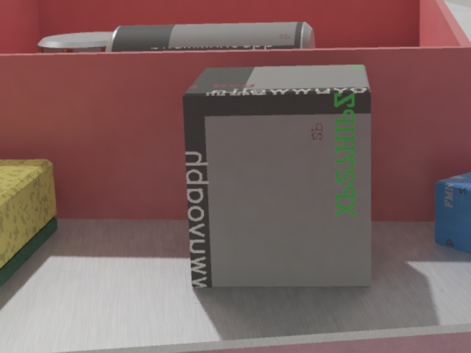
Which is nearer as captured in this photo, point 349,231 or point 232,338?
point 232,338

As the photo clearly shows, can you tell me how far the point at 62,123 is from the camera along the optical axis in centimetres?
45.2

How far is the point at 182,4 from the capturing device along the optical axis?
1.031 m

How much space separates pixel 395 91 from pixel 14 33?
25.07 inches

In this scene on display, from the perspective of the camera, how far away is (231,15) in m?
1.027

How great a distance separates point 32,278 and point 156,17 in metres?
0.683

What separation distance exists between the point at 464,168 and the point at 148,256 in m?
0.139

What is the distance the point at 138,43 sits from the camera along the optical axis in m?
0.602

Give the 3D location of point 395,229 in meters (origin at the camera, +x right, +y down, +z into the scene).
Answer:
(0.068, 0.023, 0.430)

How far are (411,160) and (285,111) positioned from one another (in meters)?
0.103

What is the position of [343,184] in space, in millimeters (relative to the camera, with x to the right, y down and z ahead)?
(38, 3, 354)

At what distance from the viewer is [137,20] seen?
104.2 centimetres

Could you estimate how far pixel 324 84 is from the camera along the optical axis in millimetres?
360

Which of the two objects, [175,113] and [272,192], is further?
[175,113]

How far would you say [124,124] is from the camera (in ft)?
1.471

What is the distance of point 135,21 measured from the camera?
104.3 centimetres

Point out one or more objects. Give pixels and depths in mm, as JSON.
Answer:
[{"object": "box", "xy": [279, 176], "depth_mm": 356}]
